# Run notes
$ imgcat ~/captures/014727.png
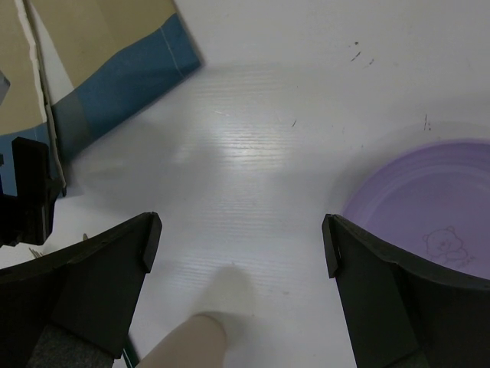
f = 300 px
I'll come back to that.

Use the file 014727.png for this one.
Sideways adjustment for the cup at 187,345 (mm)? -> Left: 53 mm.
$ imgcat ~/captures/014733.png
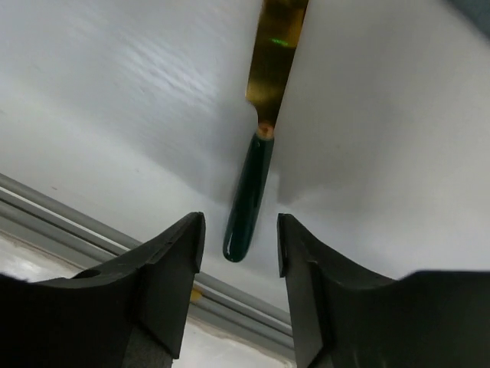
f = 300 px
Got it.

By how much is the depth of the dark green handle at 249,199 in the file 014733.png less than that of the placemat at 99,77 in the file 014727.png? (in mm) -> 176 mm.
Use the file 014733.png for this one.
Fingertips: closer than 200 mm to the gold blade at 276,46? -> Yes.
